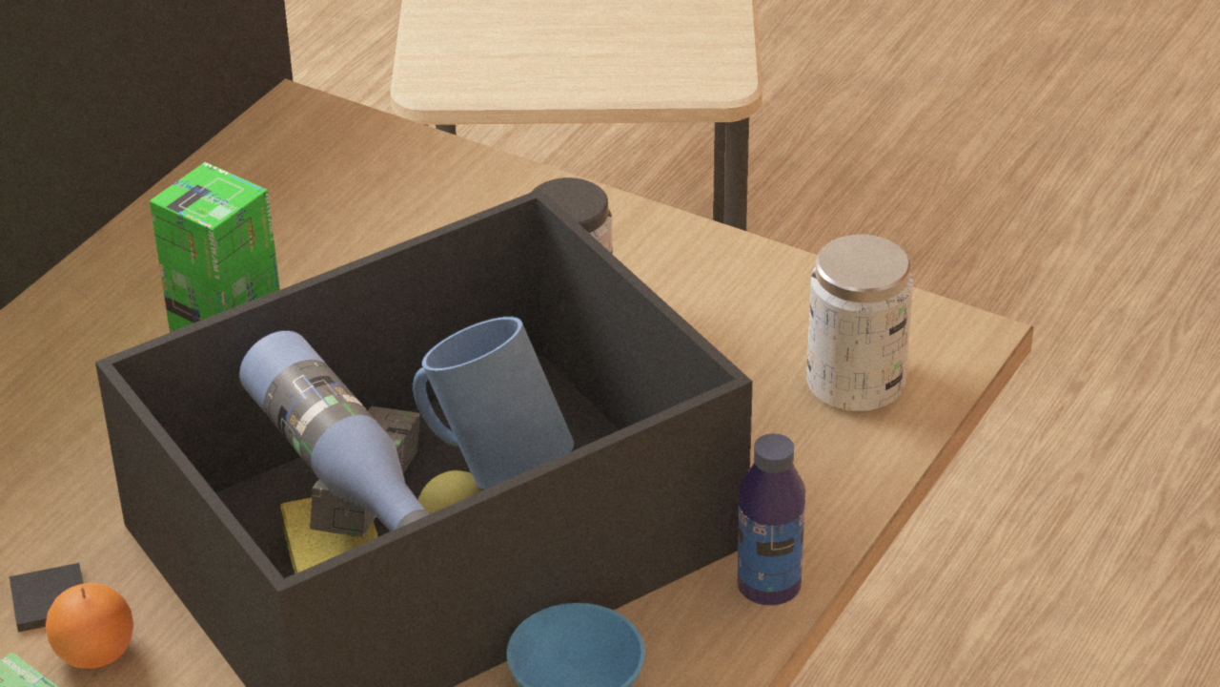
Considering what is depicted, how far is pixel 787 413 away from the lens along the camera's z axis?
2.159 metres

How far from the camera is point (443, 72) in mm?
3057

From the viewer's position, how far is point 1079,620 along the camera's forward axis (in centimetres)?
297.8

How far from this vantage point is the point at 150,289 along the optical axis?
2302mm

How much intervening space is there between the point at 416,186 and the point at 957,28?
1748 millimetres

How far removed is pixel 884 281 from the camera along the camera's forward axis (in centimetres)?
208.3

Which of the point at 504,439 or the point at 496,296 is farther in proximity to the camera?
the point at 496,296

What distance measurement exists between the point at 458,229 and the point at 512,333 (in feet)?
0.426

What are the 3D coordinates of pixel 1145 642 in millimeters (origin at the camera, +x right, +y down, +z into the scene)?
(614, 343, 2949)

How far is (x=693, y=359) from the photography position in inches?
77.82

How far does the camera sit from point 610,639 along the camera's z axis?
193.1 cm

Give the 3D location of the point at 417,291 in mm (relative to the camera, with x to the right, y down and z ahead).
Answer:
(-157, -42, 2094)

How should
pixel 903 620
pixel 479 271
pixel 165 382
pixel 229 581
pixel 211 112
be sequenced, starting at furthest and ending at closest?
pixel 903 620 > pixel 211 112 > pixel 479 271 > pixel 165 382 > pixel 229 581

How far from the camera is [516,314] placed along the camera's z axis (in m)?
2.173

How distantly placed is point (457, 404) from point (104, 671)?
33.3cm

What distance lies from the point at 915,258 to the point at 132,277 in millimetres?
1474

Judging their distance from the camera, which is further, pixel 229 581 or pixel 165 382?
pixel 165 382
